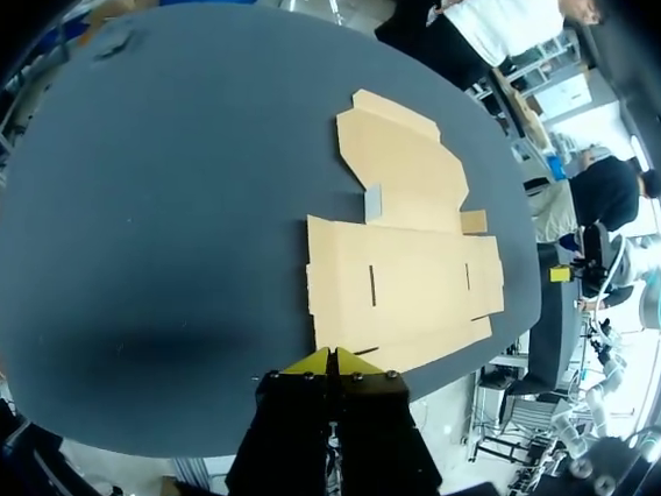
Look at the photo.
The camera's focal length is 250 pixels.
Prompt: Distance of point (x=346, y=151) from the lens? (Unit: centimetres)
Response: Roughly 28.7 cm.

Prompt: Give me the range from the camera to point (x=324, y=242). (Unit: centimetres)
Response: The depth is 23.9 cm.

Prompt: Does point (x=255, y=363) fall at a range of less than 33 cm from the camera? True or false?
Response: True.

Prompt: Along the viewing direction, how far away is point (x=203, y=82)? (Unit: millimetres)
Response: Looks like 221 mm.

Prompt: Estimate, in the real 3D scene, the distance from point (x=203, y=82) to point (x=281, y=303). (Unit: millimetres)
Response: 282 mm or so.

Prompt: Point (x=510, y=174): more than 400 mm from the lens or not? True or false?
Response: True.

